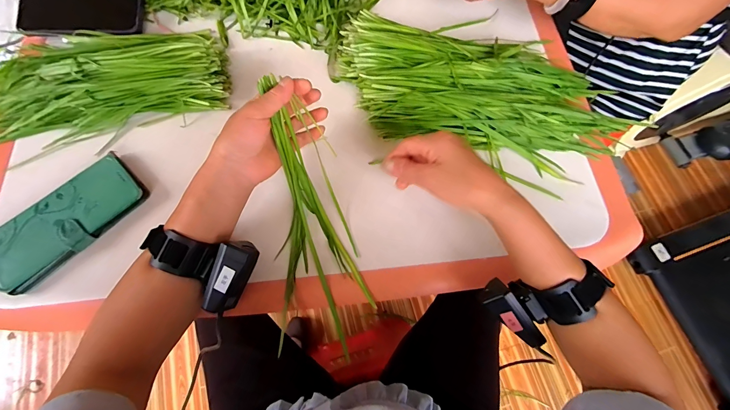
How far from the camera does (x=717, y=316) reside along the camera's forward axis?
100.5 centimetres

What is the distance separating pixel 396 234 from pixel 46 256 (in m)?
0.376

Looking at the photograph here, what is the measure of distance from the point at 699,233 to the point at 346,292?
1336 millimetres

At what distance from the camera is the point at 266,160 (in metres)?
0.330

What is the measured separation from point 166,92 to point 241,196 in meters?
0.192

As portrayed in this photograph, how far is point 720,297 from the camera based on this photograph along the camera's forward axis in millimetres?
1015

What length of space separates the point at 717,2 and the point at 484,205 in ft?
1.398

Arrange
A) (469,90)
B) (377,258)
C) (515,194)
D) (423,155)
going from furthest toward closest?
(469,90)
(377,258)
(423,155)
(515,194)

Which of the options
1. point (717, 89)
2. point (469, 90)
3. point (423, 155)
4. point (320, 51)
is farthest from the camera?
point (717, 89)

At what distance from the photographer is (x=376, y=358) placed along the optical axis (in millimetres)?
602

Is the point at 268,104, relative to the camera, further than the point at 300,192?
No

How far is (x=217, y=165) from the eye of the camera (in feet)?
0.995

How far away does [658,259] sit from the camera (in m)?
1.019

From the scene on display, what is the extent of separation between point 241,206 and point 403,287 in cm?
19.8

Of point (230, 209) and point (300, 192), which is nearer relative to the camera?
point (230, 209)

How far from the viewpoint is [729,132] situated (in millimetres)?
1054

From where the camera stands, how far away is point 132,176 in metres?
0.367

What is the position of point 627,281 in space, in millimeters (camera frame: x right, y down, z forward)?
(919, 268, 1086)

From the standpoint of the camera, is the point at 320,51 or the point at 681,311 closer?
the point at 320,51

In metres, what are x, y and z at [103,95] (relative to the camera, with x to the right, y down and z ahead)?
(-0.323, -0.135, 0.384)

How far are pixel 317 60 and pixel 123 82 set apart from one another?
246 millimetres

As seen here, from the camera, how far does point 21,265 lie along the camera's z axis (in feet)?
1.059

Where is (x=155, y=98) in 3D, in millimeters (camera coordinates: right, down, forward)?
(-264, -135, 392)
